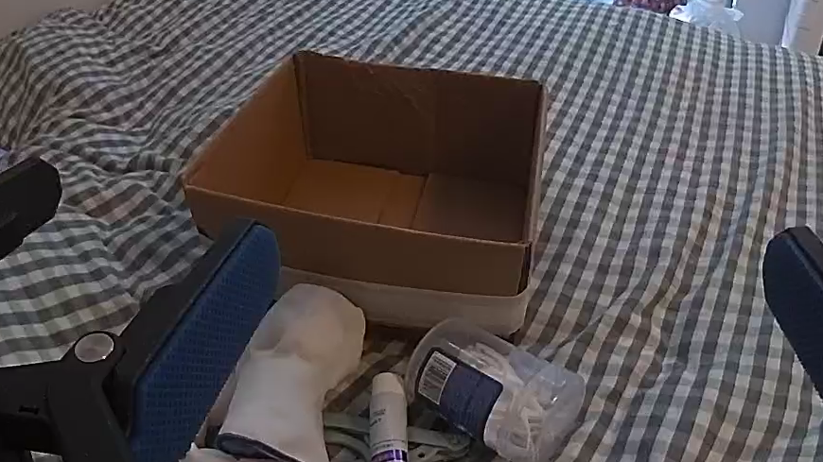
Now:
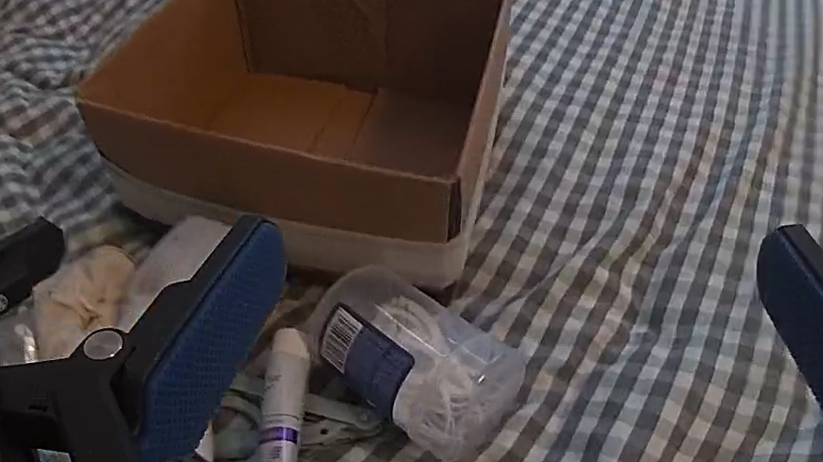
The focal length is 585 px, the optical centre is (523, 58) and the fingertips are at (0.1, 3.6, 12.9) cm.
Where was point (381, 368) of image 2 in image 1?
[475, 396]
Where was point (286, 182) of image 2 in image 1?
[377, 252]
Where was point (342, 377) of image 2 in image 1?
[436, 409]
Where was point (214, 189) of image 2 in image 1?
[311, 260]
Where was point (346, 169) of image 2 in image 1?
[439, 239]
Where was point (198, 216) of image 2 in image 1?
[302, 284]
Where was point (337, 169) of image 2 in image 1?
[431, 239]
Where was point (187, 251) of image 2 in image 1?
[300, 311]
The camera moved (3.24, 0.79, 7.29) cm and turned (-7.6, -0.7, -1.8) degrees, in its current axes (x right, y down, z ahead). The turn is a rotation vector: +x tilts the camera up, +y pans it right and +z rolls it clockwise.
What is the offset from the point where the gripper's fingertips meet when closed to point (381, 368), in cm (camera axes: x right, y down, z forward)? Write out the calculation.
In image 1: (475, 396)
Lens distortion: too large to triangulate
Estimated depth ≈ 21.5 cm
Right of the camera ≈ -5.9 cm
Down from the camera ≈ 13.0 cm
Offset = (right, down, depth) - fingertips = (-5.9, 13.0, 21.5) - (0.1, 3.6, 12.9) = (-6.0, 9.4, 8.6) cm
Is that point where the fingertips would close? no
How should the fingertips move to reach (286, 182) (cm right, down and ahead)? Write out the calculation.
In image 1: (377, 252)
Lens distortion: too large to triangulate
Estimated depth ≈ 24.7 cm
Right of the camera ≈ -10.8 cm
Down from the camera ≈ 5.7 cm
Offset = (right, down, depth) - fingertips = (-10.8, 5.7, 24.7) - (0.1, 3.6, 12.9) = (-10.9, 2.1, 11.8) cm
Is that point where the fingertips would close? no
